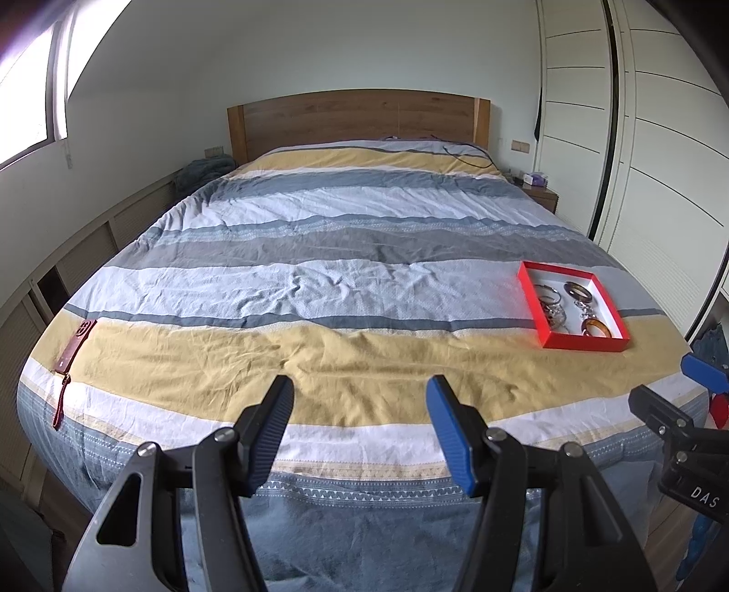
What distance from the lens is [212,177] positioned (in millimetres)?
1571

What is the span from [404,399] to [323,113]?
6.192 feet

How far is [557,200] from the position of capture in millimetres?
1537

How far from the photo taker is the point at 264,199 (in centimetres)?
97.8

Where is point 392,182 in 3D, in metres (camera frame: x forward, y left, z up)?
(1.098, -0.136, 0.523)

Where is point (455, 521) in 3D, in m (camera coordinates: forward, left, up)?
(0.196, -0.089, -0.203)

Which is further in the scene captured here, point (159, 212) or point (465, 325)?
point (159, 212)

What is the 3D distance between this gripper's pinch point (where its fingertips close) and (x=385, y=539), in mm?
179

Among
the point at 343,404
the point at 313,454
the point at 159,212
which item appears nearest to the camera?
the point at 313,454

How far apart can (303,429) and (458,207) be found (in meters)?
0.826

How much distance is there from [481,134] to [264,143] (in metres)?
1.531

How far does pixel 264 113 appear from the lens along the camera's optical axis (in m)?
1.516

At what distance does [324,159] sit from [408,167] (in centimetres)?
45.9

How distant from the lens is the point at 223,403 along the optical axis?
0.318 meters

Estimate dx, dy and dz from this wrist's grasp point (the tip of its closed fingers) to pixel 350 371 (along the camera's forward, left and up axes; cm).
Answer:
(22.7, 1.3, -5.0)

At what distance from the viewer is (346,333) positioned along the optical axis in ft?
1.364

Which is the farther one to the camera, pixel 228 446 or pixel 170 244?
pixel 170 244

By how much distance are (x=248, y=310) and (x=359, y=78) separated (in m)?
1.815

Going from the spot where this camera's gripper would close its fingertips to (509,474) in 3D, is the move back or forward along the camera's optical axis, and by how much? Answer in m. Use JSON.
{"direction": "back", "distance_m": 0.072}

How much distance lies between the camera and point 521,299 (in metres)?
0.469

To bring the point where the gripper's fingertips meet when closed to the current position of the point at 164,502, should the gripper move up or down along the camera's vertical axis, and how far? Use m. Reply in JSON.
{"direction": "down", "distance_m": 0.019}

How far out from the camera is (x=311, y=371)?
35.7cm

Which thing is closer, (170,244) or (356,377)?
(356,377)

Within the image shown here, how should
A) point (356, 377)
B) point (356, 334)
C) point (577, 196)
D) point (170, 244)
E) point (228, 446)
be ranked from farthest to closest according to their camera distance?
point (577, 196)
point (170, 244)
point (356, 334)
point (356, 377)
point (228, 446)

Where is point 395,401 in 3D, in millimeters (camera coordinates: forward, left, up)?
(319, -41, -114)

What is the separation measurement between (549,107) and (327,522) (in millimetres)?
2482

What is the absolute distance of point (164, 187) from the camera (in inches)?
58.45
